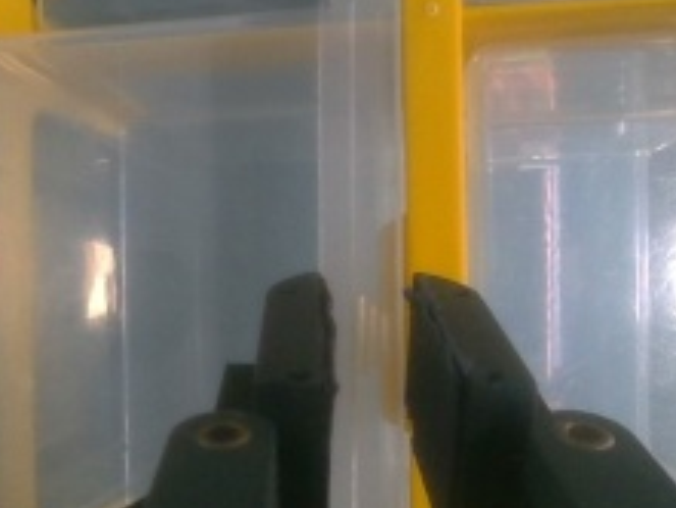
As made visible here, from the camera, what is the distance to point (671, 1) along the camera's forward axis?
0.132 m

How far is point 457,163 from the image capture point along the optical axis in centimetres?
13.0

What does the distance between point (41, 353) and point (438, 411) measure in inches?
3.78

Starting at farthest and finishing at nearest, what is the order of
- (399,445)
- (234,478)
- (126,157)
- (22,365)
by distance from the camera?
(126,157) > (22,365) > (399,445) > (234,478)

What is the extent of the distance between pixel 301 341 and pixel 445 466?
2.3cm

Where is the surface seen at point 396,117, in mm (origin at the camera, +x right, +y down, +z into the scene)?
(11, -25, 126)

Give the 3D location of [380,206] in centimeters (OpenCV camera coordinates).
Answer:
(0.7, -0.8, 10.9)

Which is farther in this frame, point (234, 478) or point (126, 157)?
point (126, 157)

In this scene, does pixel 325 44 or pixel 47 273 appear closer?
pixel 325 44

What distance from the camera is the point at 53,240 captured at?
14.4 centimetres

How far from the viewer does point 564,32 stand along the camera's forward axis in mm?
138

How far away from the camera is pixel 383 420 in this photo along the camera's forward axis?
0.346ft

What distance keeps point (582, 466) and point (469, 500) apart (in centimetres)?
1.5

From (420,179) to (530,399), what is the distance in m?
0.056

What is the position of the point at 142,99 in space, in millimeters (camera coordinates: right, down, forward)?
(-41, -32, 140)

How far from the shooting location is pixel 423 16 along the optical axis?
0.132 metres

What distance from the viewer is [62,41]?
12.4 cm

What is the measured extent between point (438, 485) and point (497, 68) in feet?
0.305

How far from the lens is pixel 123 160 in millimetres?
160

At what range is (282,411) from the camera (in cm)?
7.3

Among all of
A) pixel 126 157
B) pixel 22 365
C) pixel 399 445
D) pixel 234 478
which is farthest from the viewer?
pixel 126 157

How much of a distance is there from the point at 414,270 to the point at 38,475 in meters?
0.091

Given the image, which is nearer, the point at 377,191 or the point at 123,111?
the point at 377,191
